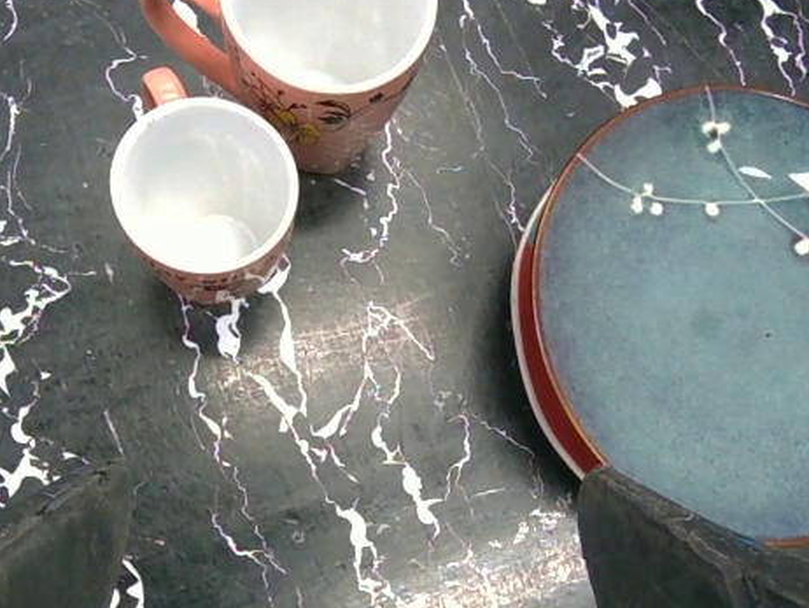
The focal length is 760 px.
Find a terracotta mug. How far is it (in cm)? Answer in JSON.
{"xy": [204, 177], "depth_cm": 30.1}
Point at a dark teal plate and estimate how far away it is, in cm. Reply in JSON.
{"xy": [750, 314], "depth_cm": 35.6}
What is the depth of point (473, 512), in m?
0.364
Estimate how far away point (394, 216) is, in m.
0.380
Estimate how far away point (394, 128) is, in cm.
38.7
